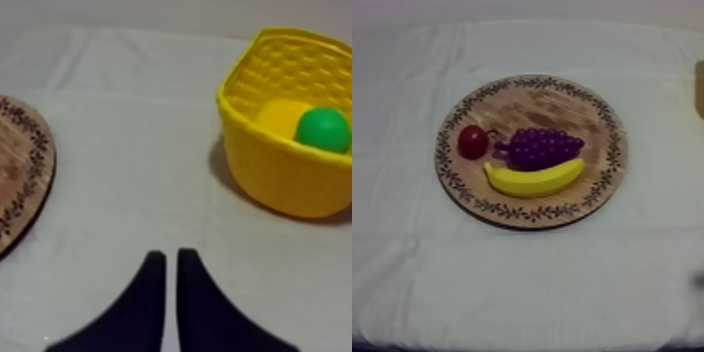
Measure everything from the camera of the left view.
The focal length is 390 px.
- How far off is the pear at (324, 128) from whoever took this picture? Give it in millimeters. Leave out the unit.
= 384
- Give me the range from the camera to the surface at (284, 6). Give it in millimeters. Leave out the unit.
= 566
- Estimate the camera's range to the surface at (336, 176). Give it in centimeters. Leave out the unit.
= 31.0
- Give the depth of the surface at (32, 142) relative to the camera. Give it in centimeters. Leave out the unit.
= 42.8
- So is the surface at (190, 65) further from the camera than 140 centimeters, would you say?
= nope
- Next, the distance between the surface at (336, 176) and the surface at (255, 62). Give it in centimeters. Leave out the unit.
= 18.9
